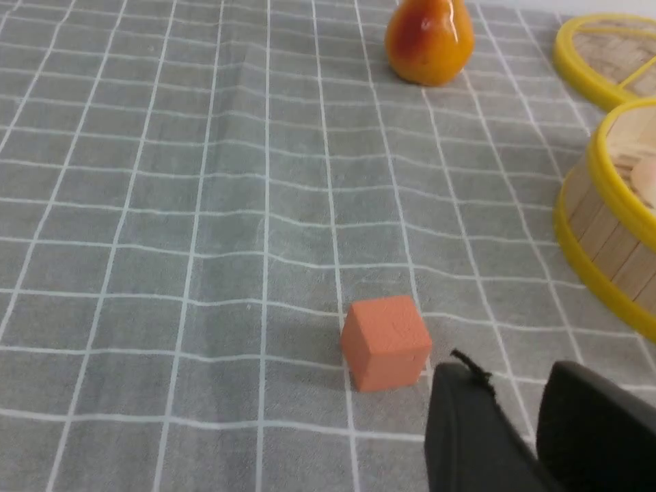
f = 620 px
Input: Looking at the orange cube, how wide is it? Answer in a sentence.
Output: The physical width of the orange cube comes out to 5.0 cm.
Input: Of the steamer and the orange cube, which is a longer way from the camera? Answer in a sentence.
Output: Looking at the steamer and the orange cube, the one further back is the steamer.
